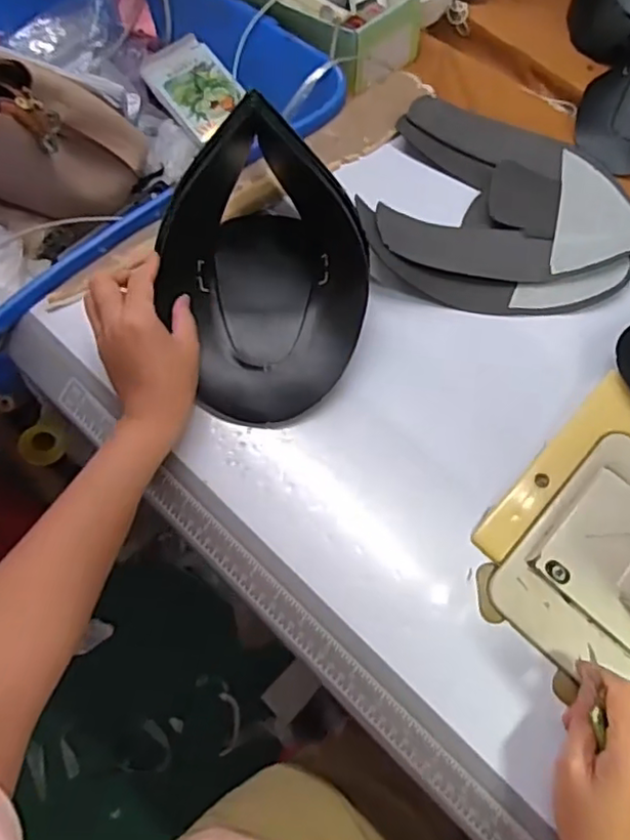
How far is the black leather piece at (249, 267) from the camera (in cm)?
53.0
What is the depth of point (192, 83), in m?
0.84
